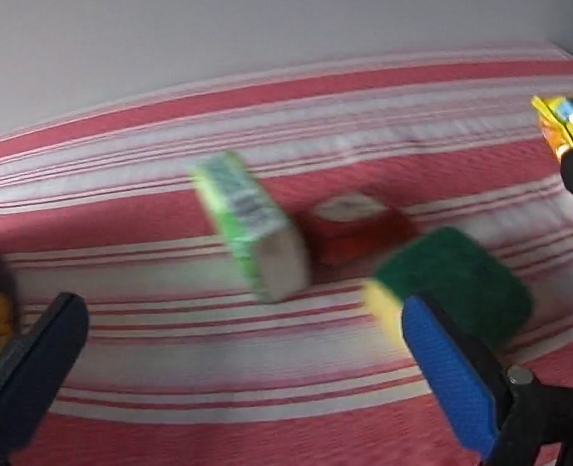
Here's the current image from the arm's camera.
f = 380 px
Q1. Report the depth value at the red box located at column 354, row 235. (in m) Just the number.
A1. 0.166

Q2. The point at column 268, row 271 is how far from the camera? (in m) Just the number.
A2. 0.153

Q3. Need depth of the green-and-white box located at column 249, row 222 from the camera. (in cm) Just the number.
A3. 14.6

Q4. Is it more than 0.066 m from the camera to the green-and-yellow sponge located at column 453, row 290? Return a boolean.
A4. True

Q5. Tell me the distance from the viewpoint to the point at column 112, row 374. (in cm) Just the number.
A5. 15.6

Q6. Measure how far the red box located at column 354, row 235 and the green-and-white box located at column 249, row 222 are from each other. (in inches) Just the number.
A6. 1.9

